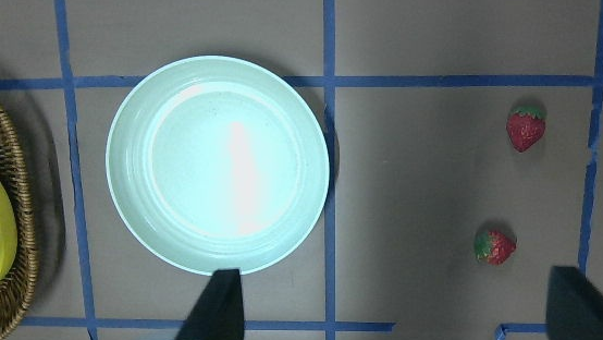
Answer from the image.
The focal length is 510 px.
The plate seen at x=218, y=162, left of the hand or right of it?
Left.
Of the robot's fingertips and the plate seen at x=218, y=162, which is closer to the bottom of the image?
The robot's fingertips.
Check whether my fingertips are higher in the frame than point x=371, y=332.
Yes.
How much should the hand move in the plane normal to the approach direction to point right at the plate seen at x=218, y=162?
0.145 m left and 0.027 m down.
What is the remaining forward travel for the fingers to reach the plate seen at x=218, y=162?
0.305 m.
